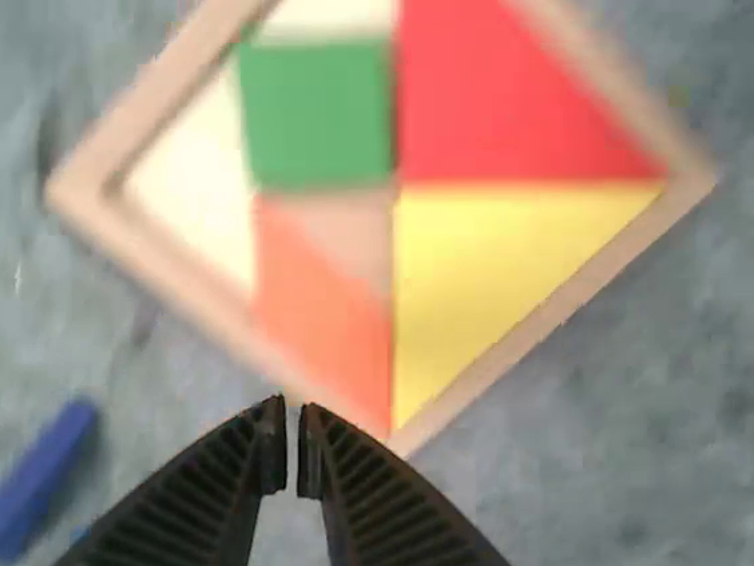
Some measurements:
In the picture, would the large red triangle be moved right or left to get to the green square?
left

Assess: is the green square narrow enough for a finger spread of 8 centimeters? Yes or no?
yes

